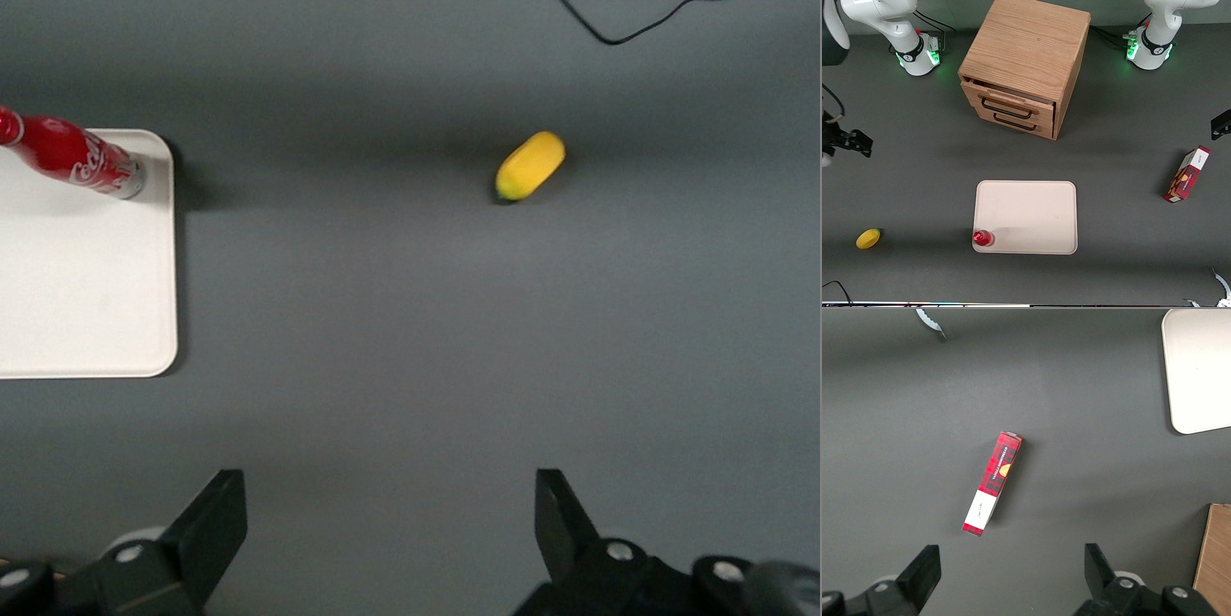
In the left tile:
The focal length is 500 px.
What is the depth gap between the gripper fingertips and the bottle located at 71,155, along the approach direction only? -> Counting only the direction the gripper points, the bottle located at 71,155 is ahead of the jaw tips by 0.285m.
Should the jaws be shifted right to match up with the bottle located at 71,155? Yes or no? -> no
